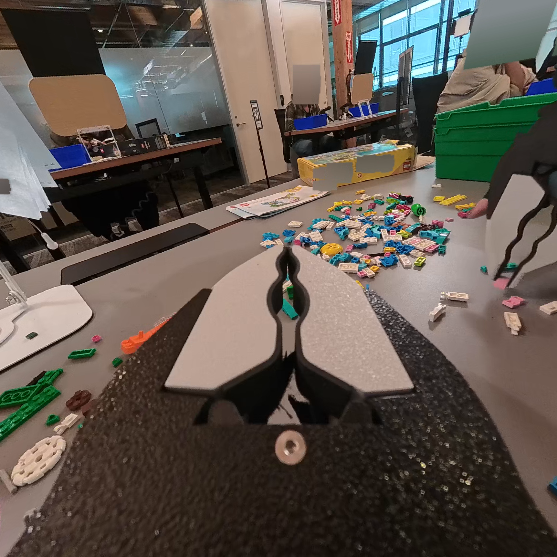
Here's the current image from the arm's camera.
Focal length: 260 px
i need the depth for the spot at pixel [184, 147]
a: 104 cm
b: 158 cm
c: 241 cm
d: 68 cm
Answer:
b
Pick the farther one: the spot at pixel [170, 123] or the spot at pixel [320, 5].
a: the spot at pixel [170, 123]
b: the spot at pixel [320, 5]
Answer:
b
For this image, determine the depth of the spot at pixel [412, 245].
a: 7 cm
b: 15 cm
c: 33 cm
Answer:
c
